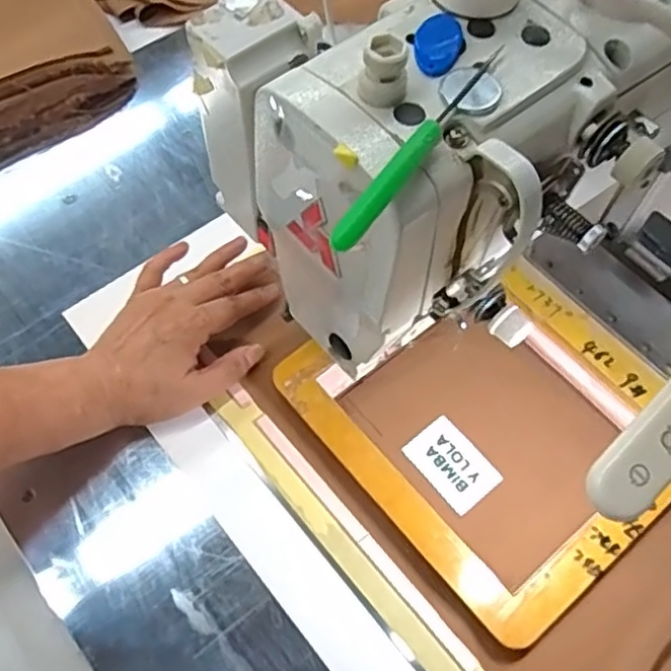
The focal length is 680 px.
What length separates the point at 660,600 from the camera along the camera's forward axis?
0.431 m

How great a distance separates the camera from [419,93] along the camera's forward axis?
276 millimetres

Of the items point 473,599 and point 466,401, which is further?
point 466,401

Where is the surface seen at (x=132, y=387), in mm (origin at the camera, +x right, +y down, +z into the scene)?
(-134, 34, 444)

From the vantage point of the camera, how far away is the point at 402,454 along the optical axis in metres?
0.473

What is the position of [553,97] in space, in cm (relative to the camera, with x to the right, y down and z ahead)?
(8.9, -9.7, 28.4)

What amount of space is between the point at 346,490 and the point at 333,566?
0.051 metres

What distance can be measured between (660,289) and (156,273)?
1.215 feet

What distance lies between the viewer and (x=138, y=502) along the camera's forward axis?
1.494ft

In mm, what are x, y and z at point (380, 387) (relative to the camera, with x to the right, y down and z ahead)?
(32, 38, 494)

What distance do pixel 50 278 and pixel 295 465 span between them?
9.88 inches

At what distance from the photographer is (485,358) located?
1.627ft

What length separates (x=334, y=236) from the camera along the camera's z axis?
236mm

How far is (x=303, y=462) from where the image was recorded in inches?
18.61

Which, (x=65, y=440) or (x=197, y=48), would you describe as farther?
(x=65, y=440)

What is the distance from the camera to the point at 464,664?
1.352 feet

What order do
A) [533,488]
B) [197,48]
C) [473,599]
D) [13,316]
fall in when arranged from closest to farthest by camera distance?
1. [197,48]
2. [473,599]
3. [533,488]
4. [13,316]

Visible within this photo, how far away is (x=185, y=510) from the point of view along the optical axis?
45.4 cm

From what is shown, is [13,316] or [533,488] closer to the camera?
[533,488]

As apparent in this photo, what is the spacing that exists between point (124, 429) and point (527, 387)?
0.285 m

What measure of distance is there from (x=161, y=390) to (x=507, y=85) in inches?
11.34

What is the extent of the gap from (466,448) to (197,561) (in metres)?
0.197

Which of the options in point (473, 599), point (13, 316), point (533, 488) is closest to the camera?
point (473, 599)
